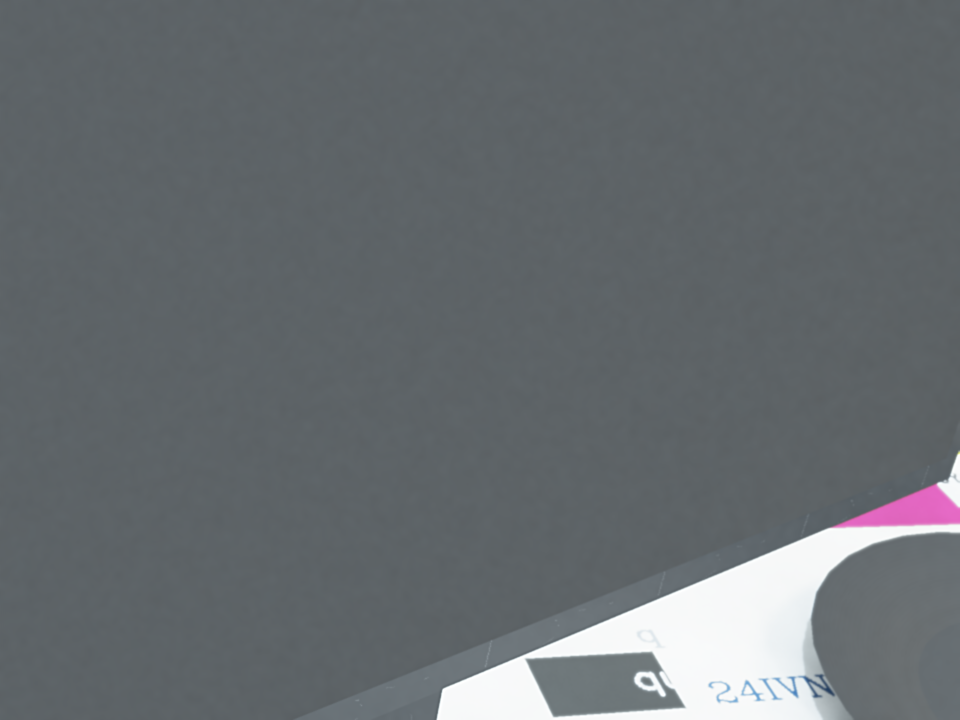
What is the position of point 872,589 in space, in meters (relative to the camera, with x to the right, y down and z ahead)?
(0.183, 0.107, 0.730)

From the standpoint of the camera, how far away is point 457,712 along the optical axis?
2.048ft

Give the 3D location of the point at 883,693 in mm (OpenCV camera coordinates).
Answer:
(171, 141, 663)

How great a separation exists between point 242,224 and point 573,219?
0.090 m

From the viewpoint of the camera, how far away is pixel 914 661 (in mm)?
700

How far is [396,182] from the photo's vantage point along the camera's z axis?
0.310m

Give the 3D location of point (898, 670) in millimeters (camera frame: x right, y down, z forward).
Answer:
(184, 136, 687)

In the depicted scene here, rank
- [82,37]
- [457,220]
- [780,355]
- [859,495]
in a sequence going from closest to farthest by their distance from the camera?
[82,37] < [457,220] < [780,355] < [859,495]

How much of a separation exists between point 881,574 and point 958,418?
22.7 cm

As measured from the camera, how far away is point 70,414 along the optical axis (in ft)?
0.928

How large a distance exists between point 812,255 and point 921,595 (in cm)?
36.5

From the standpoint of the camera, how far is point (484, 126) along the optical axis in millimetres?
319

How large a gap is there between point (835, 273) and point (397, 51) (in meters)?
0.185

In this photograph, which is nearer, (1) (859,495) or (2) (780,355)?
(2) (780,355)

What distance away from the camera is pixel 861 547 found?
79.0 centimetres

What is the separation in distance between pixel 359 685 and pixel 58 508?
11.1 cm

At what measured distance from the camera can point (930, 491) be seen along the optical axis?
855 millimetres

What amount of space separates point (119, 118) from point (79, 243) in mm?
23

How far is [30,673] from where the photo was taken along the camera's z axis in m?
0.304

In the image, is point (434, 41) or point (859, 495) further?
point (859, 495)

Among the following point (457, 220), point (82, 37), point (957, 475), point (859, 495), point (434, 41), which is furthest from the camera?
point (957, 475)

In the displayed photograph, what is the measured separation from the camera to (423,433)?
350mm

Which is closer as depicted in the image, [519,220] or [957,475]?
[519,220]
